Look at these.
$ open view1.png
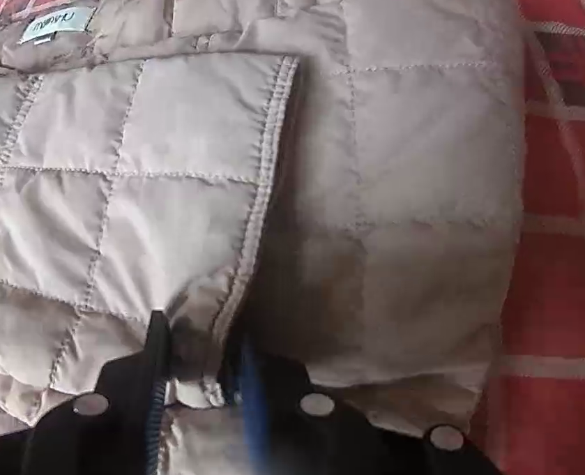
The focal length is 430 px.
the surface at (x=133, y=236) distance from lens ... 12.8 cm
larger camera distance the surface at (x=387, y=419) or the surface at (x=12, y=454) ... The surface at (x=387, y=419)
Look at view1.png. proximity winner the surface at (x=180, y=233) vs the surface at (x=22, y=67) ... The surface at (x=180, y=233)
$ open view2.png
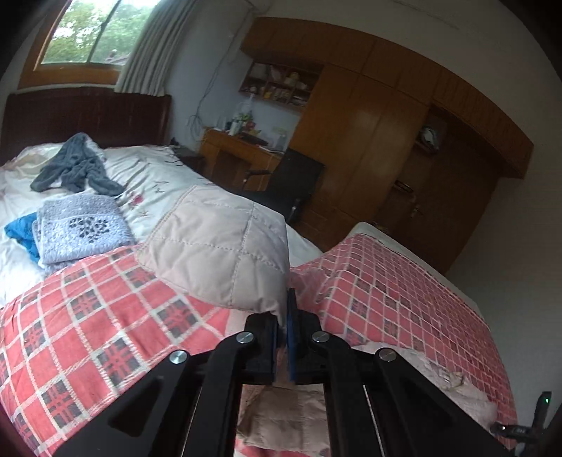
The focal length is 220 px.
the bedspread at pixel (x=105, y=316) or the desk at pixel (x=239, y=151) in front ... The bedspread
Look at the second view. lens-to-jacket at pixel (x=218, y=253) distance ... 10.1 cm
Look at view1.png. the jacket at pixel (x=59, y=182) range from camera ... 13.7 cm
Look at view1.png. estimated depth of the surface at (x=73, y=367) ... 12.3 cm
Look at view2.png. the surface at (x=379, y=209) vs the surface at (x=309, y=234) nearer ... The surface at (x=379, y=209)
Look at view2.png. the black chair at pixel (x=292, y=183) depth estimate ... 212.6 cm
